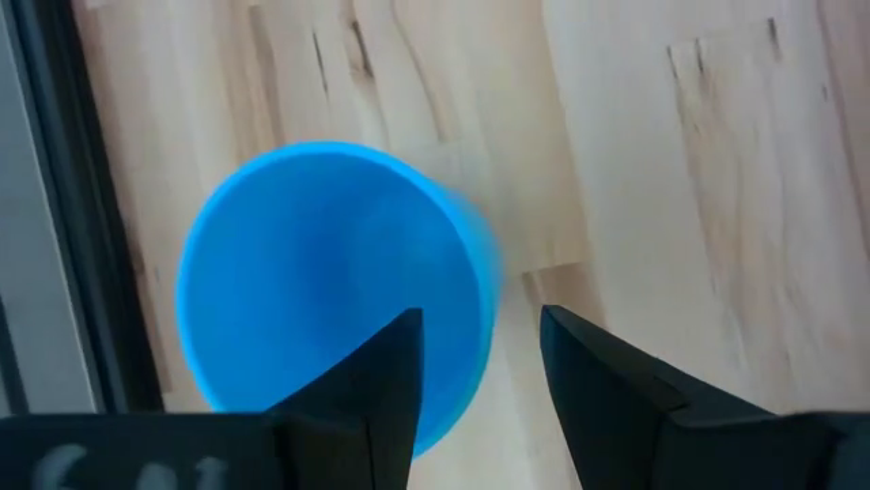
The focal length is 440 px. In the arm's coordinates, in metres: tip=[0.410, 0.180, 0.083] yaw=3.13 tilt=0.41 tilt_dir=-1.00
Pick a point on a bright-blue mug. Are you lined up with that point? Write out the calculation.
Bright-blue mug: pixel (333, 242)
Going straight down, the gripper lands at: (509, 291)
Offset right in the picture: about -0.066 m
Offset up in the picture: about 0.021 m
Picture right, in the arm's axes = (cos(yaw), sin(yaw)) = (cos(3.13), sin(3.13)) = (-1.000, 0.012)
Picture up, in the arm's axes = (-sin(yaw), cos(yaw)) = (-0.012, -1.000)
Move = offset right * picture right + offset up * picture up = -0.066 * (-1.000, 0.012) + 0.021 * (-0.012, -1.000) = (0.066, -0.022) m
New position = tip + move = (0.410, 0.180) + (0.066, -0.022) = (0.476, 0.158) m
Length of the move = sqrt(0.066^2 + (-0.022)^2) = 0.070 m
Lined up (within 0.02 m)? 0.070 >= 0.02, so no
